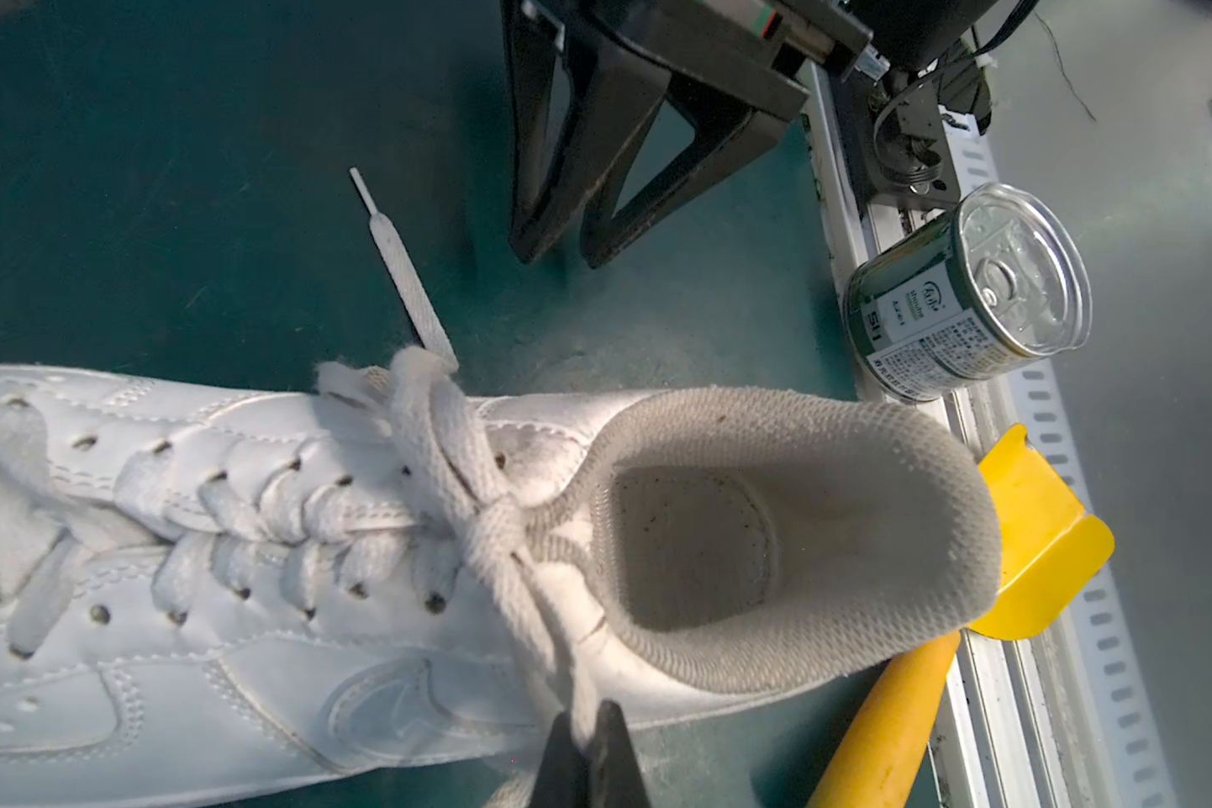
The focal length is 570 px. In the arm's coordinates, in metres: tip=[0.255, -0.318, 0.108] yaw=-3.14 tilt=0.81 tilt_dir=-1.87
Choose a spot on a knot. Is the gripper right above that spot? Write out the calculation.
Knot: pixel (487, 523)
Going straight down, the gripper lands at: (488, 664)
Offset right in the picture ≈ -0.017 m
Offset up in the picture ≈ 0.032 m
Picture right, in the arm's axes = (cos(yaw), sin(yaw)) = (cos(-3.14), sin(-3.14)) = (-1.000, -0.002)
Picture up, in the arm's axes = (-sin(yaw), cos(yaw)) = (0.002, -1.000)
Move = offset right × picture right + offset up × picture up = -0.017 × (-1.000, -0.002) + 0.032 × (0.002, -1.000) = (0.017, -0.032) m
New position = tip + move = (0.255, -0.318) + (0.017, -0.032) = (0.272, -0.350) m
Length of the move = √(0.017² + (-0.032)²) = 0.036 m
Lined up (within 0.02 m)? 0.036 ≥ 0.02, so no
